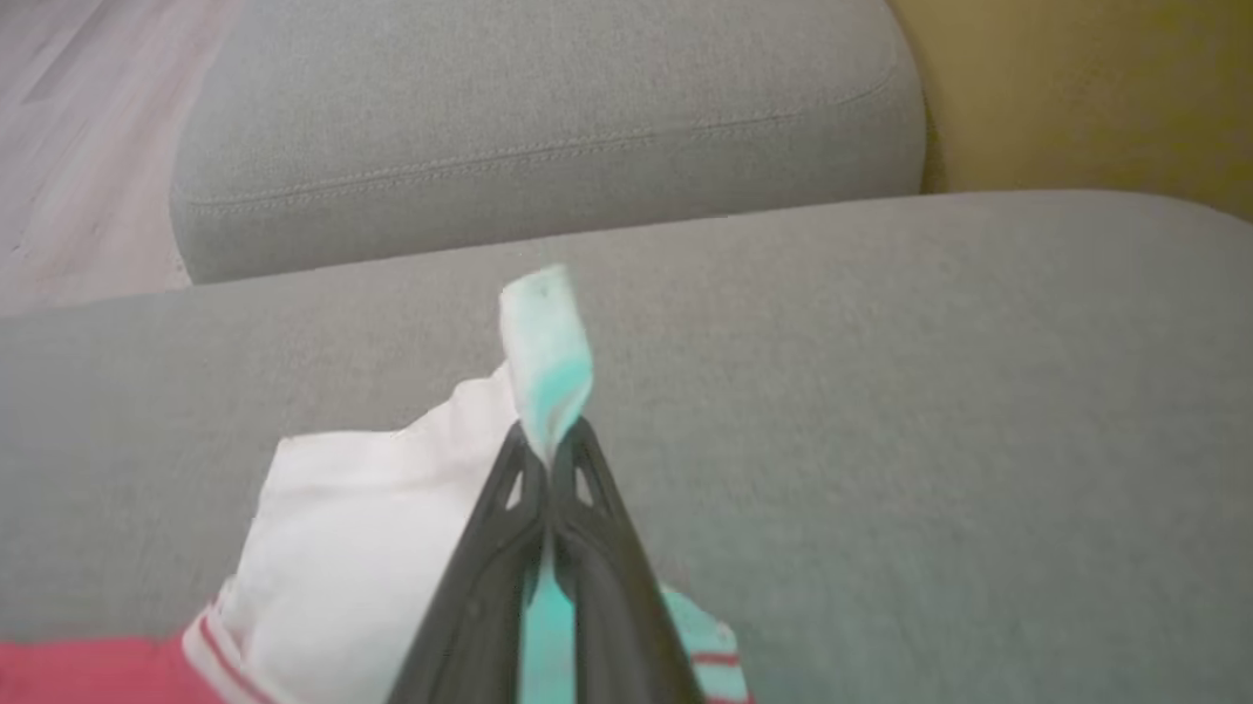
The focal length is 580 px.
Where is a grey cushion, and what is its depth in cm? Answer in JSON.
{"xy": [540, 94], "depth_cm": 38.3}
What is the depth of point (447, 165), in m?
0.39
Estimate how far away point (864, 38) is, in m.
0.38
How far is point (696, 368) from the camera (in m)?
0.23
